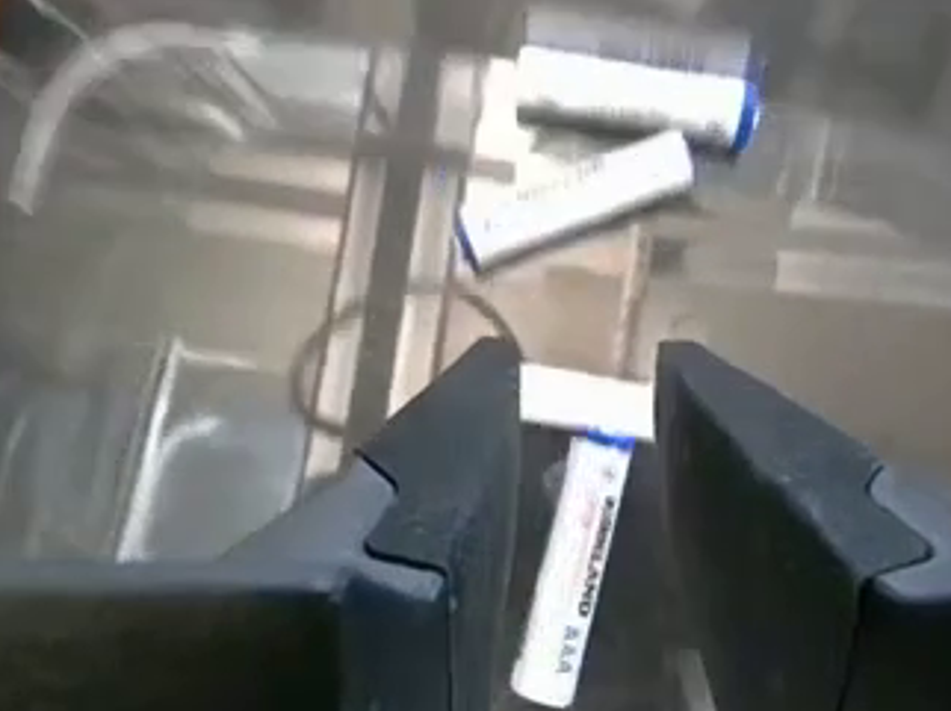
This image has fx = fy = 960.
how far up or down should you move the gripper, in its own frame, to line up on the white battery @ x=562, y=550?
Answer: down 5.5 cm
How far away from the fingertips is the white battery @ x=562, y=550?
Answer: 6.9 cm
